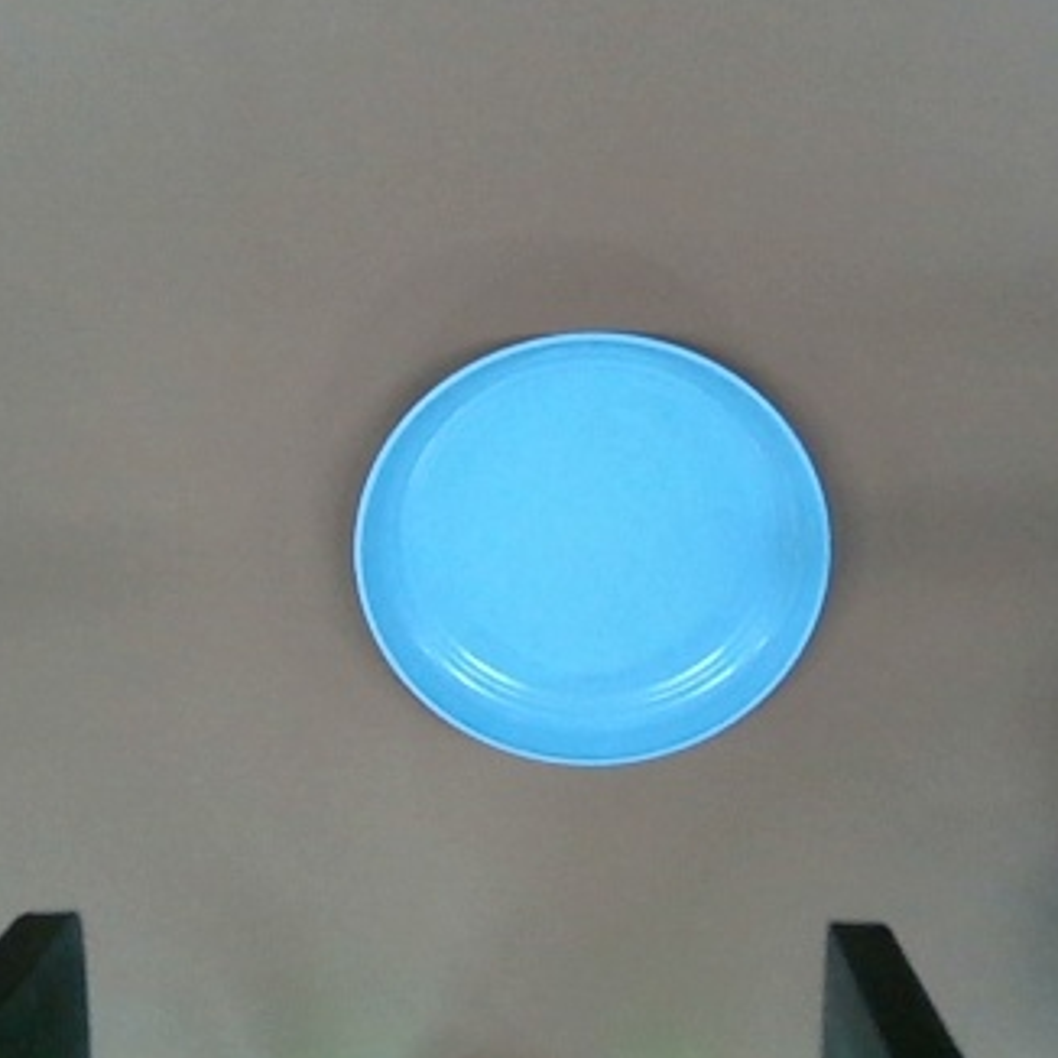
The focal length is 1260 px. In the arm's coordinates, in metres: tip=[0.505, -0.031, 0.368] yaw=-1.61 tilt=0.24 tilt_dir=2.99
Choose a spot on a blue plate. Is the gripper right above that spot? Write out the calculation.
Blue plate: pixel (595, 524)
Where the gripper would land: (536, 327)
Gap right in the picture ≈ 0.024 m
Gap up in the picture ≈ -0.083 m
Picture right, in the arm's axes = (cos(yaw), sin(yaw)) = (cos(-1.61), sin(-1.61)) = (-0.039, -0.999)
Picture up, in the arm's axes = (-sin(yaw), cos(yaw)) = (0.999, -0.039)
Move = gap right × picture right + gap up × picture up = 0.024 × (-0.039, -0.999) + (-0.083) × (0.999, -0.039) = (-0.084, -0.021) m
Target = tip + move = (0.505, -0.031) + (-0.084, -0.021) = (0.421, -0.052) m
Length of the move = √((-0.084)² + (-0.021)²) = 0.087 m
Lined up (within 0.02 m)? 0.087 ≥ 0.02, so no
